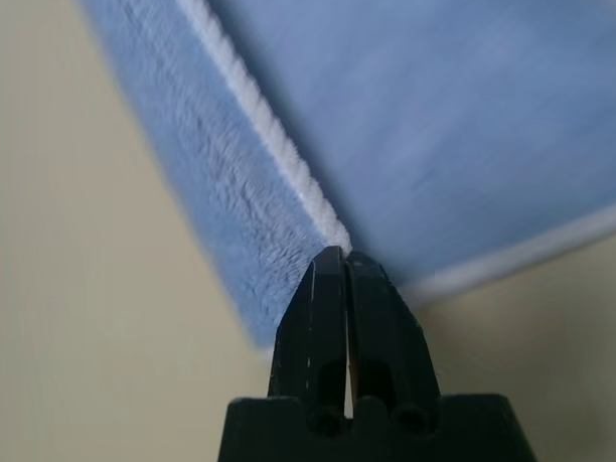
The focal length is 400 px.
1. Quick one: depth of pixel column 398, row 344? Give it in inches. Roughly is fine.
~3 inches.
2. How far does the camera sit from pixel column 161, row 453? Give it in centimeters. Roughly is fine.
~15 centimeters.
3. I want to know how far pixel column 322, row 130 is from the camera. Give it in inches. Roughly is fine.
~6 inches.
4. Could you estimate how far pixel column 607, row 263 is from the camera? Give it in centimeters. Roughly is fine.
~15 centimeters.
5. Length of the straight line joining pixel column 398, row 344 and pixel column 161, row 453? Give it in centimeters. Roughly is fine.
~12 centimeters.
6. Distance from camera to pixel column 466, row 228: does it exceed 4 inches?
Yes.
